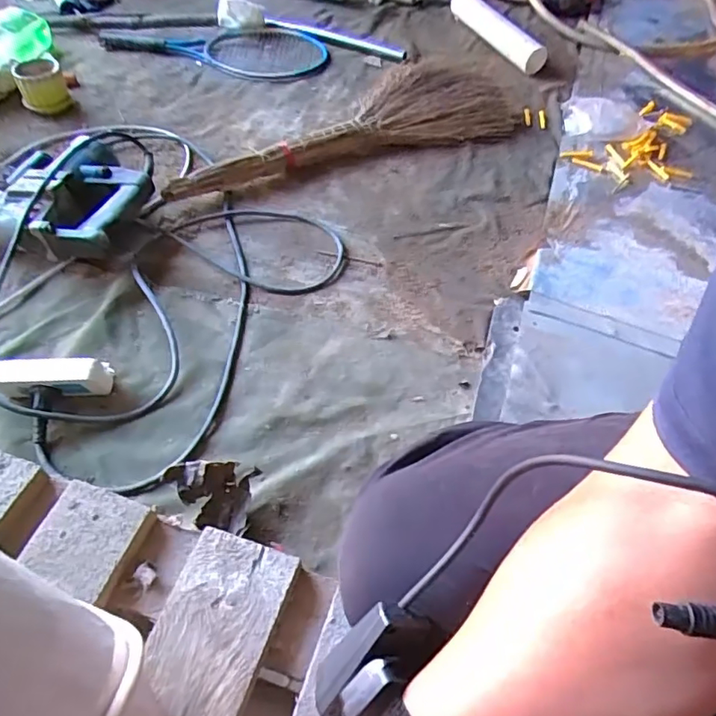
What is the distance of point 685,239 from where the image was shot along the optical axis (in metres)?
0.889

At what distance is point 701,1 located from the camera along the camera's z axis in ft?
4.502

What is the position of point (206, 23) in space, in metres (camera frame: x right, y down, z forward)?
(-0.362, -0.800, 1.301)

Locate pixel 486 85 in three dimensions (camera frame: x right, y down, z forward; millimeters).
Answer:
(262, -557, 1111)

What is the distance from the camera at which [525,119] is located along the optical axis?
1.081 m

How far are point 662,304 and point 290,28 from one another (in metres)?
1.055

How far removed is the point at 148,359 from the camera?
0.728m

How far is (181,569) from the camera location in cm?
44.9

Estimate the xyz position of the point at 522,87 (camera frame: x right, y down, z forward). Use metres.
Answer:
(0.356, -0.583, 1.173)

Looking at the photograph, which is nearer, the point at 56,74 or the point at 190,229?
the point at 190,229

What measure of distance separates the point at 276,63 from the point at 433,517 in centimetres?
124.2

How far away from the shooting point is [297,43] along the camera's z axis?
1284 millimetres

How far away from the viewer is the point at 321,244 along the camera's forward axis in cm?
87.8

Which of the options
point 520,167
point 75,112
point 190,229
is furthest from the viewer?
point 75,112

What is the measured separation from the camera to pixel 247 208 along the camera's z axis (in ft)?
3.000

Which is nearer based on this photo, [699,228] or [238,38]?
[699,228]

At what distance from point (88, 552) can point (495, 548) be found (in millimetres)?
327

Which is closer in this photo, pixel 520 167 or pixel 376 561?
pixel 376 561

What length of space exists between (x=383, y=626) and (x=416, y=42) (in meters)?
1.360

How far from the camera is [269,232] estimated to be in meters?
0.890

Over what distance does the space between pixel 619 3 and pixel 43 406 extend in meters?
1.602

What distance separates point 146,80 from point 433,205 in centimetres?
71.5

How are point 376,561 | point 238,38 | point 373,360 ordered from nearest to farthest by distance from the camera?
point 376,561
point 373,360
point 238,38
